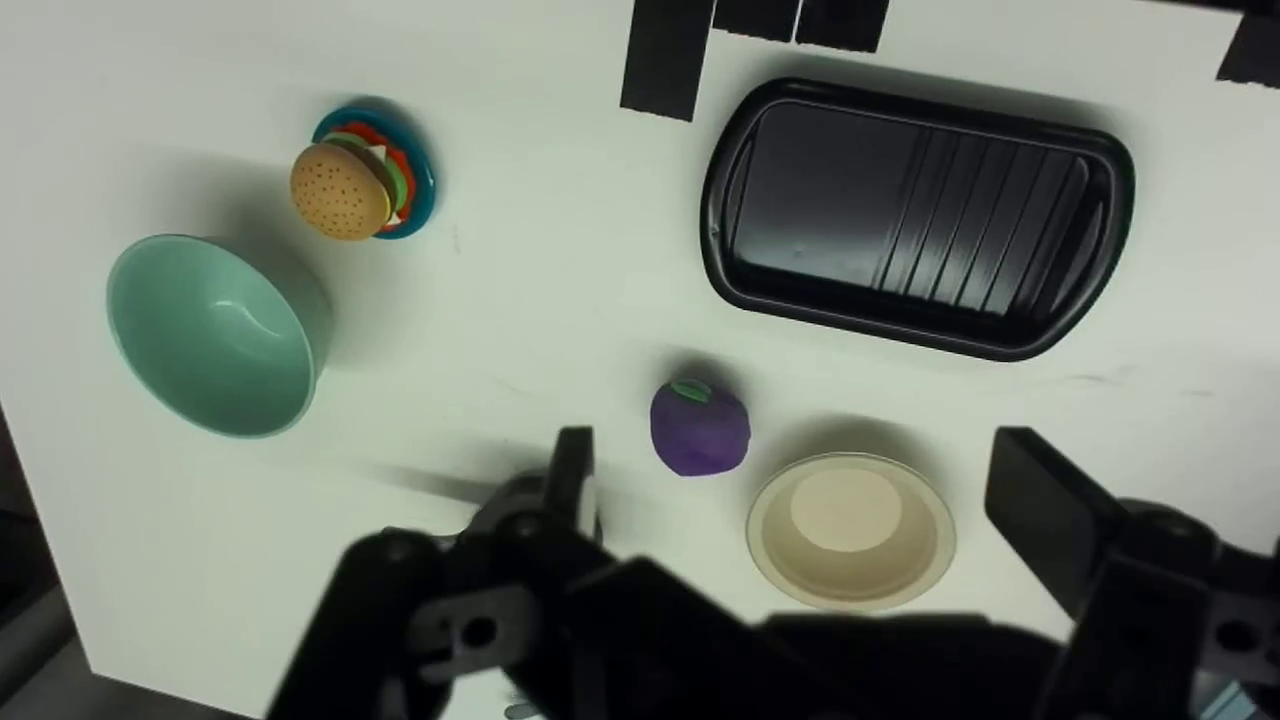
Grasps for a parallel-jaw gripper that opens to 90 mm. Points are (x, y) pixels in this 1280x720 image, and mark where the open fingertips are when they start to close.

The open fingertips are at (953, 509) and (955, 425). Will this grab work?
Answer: No

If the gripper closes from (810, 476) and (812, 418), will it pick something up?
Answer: Yes

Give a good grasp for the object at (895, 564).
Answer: [[736, 513], [801, 512]]

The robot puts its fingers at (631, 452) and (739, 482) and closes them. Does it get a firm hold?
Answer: No

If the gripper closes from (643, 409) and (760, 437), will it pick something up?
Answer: Yes

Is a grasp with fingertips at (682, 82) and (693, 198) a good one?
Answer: No

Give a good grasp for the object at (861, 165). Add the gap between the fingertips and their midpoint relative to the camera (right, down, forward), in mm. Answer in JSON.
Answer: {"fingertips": [[852, 216], [890, 79]], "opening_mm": 88, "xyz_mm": [146, -137, 472]}

